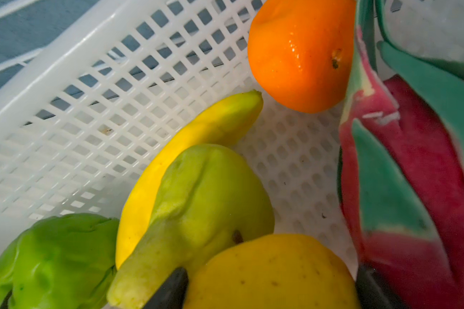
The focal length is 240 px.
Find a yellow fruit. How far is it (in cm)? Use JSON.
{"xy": [273, 287], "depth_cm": 7.7}
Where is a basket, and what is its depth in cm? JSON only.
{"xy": [69, 84], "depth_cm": 14.3}
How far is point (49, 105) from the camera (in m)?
0.145
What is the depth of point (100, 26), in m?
0.130
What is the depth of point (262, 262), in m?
0.083
